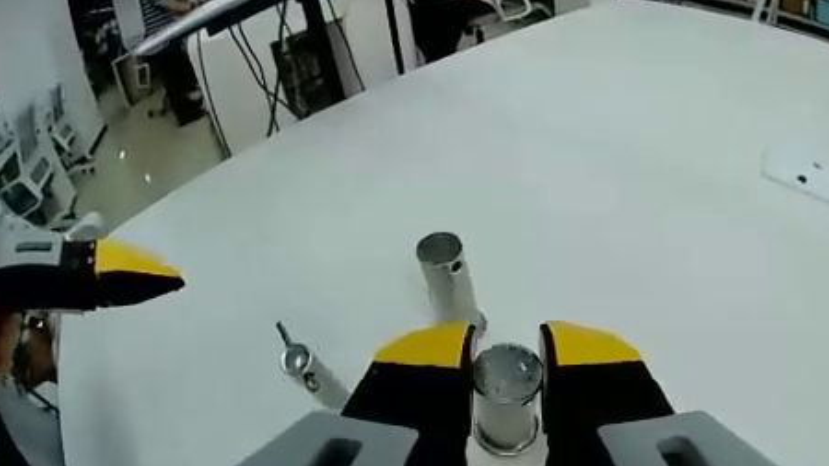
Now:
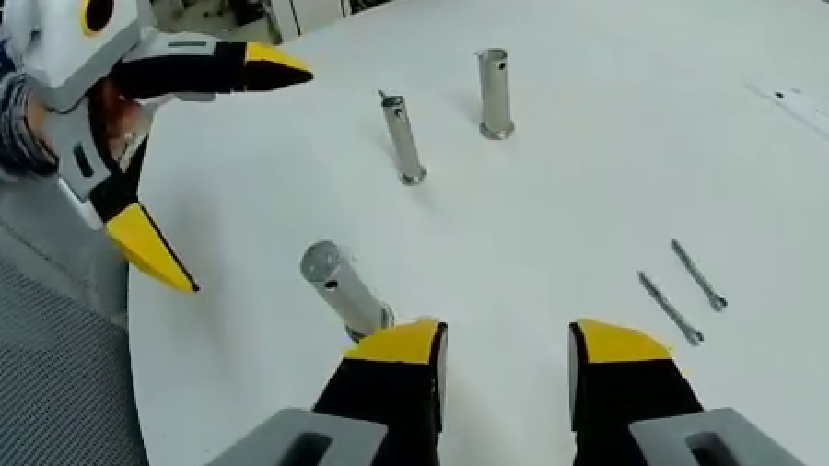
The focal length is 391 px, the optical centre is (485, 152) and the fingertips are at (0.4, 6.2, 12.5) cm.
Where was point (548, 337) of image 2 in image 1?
out of view
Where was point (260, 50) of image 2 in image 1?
[111, 257]
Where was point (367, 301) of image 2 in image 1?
out of view
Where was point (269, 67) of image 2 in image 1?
[126, 277]
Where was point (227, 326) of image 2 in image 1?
out of view
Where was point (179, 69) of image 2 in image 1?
[34, 279]
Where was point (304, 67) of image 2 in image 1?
[169, 271]
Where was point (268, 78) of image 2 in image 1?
[130, 289]
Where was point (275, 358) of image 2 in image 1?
out of view
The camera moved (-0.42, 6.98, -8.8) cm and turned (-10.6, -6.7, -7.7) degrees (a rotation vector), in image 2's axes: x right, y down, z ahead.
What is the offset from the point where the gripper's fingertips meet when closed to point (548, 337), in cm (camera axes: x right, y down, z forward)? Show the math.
In image 1: out of view, so can't triangulate
Depth ≈ 17.2 cm
Right of the camera ≈ 3.0 cm
Down from the camera ≈ 9.0 cm
Offset = (right, down, depth) - fingertips = (3.0, 9.0, 17.2) - (0.4, 6.2, 12.5) = (2.6, 2.8, 4.7) cm
If I closed now, would that point be between the fingertips? no
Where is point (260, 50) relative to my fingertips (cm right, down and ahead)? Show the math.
In image 1: (111, 257)
Lens distortion: too large to triangulate
Depth ≈ 21.2 cm
Right of the camera ≈ -14.3 cm
Down from the camera ≈ -6.5 cm
Offset = (right, down, depth) - fingertips = (-14.3, -6.5, 21.2) - (0.4, 6.2, 12.5) = (-14.7, -12.7, 8.7) cm
If I closed now, would that point be between the fingertips? no
